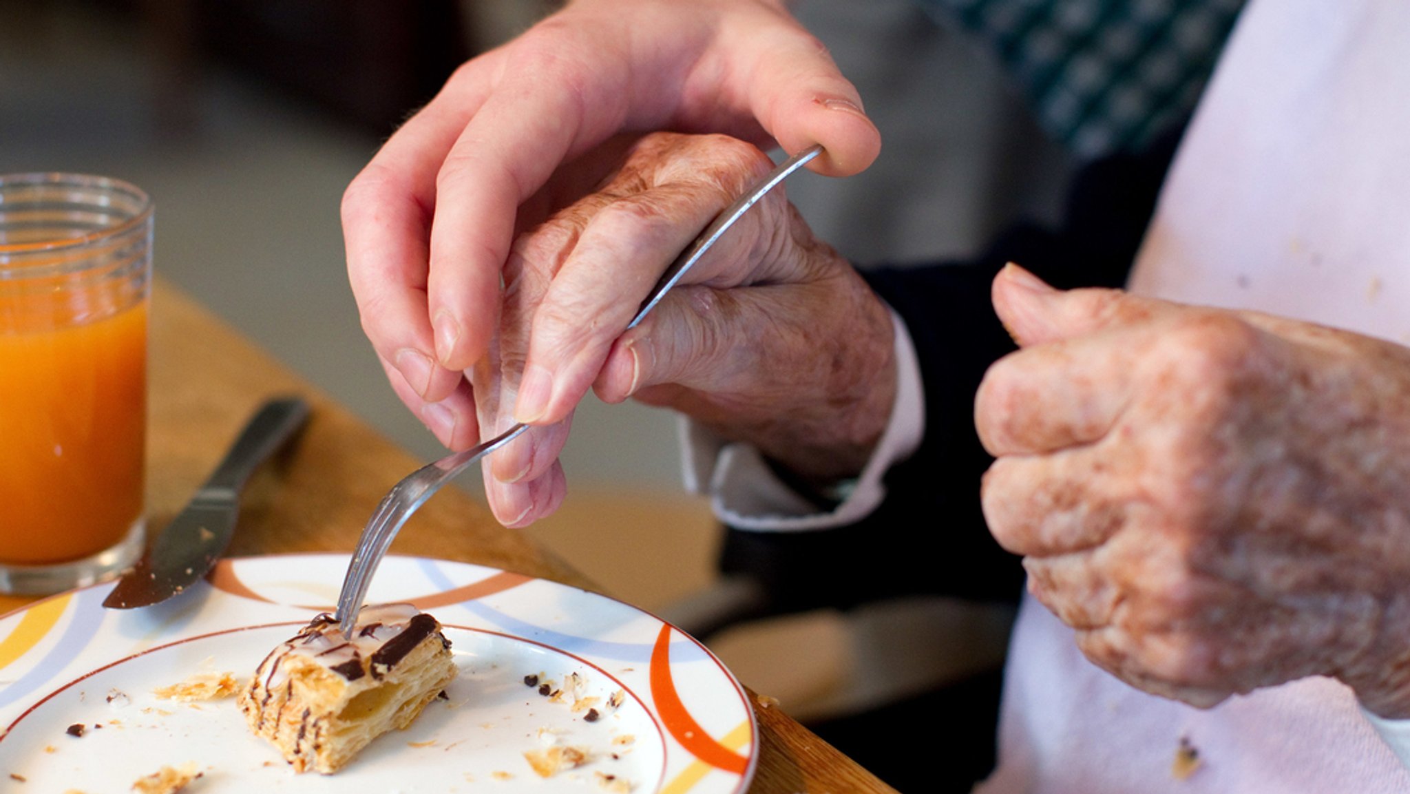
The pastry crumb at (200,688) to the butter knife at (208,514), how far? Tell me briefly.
The distance from the pastry crumb at (200,688) to the butter knife at (208,514) is 10.6 cm.
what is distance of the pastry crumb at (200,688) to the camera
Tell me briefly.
The camera sees the pastry crumb at (200,688) at a depth of 51.1 cm.
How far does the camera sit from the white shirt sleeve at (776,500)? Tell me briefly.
The estimated depth of the white shirt sleeve at (776,500) from the camera is 68.6 cm.
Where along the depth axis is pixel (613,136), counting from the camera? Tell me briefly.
In camera coordinates, pixel (613,136) has a depth of 61.1 cm.
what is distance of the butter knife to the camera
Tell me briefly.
In this image, the depth of the butter knife is roughly 60.4 cm.
